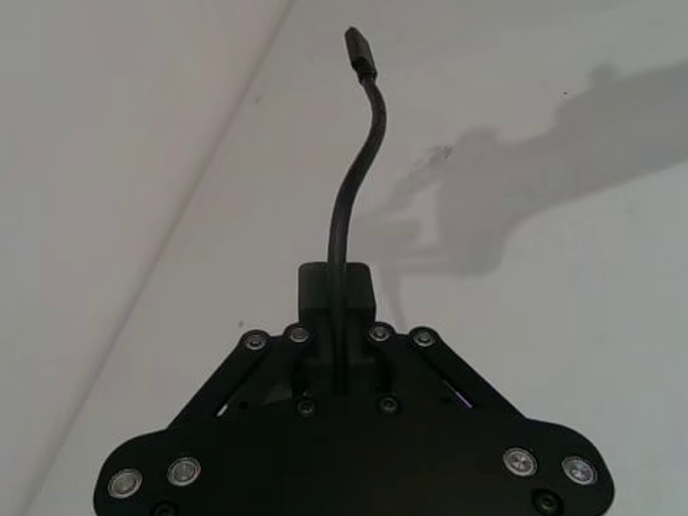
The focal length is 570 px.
What's the range from the camera to point (108,224)?
387 mm.
Distance of point (565,454) from the lens?
100 mm.
Compute the depth of point (539,204) in camera coordinates.
299 mm.
Camera-to-point (137,65) range?
382 mm.
